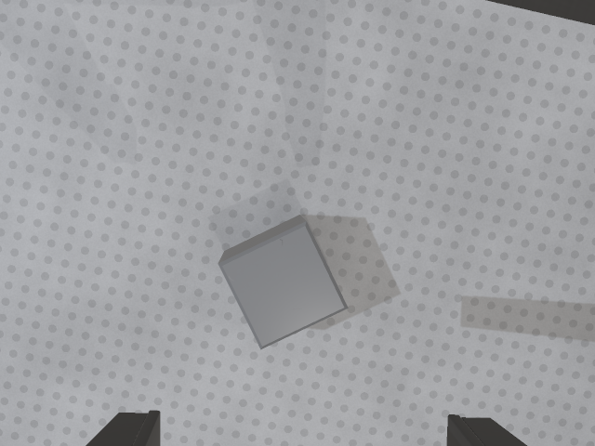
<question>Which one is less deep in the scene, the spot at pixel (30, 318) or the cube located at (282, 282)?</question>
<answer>cube located at (282, 282)</answer>
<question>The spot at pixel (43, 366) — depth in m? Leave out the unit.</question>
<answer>0.262</answer>
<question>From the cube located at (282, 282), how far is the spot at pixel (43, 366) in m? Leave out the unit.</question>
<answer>0.135</answer>
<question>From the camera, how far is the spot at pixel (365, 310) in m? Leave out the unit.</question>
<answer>0.271</answer>
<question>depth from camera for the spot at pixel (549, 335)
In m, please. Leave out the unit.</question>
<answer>0.278</answer>
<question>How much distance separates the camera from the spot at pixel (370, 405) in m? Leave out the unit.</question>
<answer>0.275</answer>
